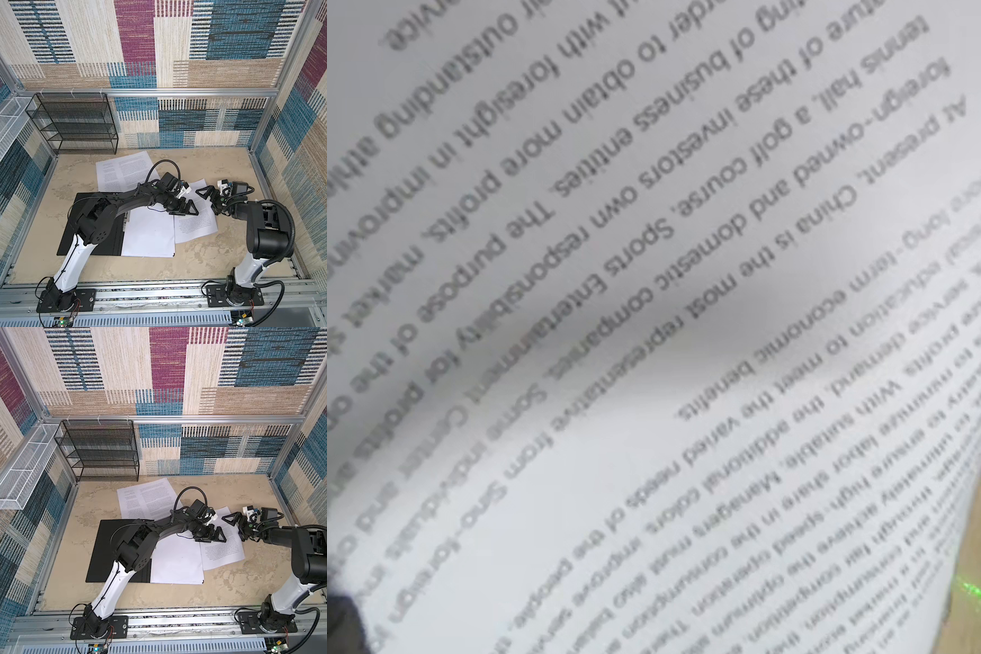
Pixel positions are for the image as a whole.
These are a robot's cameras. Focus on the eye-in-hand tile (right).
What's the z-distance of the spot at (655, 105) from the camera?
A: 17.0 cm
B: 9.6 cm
B
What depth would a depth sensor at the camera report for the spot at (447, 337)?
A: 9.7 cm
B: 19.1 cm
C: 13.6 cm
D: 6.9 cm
A
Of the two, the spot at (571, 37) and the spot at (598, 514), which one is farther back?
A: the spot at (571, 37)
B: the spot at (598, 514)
B
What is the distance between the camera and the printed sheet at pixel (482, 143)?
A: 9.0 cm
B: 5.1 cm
A
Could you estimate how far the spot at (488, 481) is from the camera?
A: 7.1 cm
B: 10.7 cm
B
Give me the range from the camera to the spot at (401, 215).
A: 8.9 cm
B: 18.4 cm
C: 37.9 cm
A
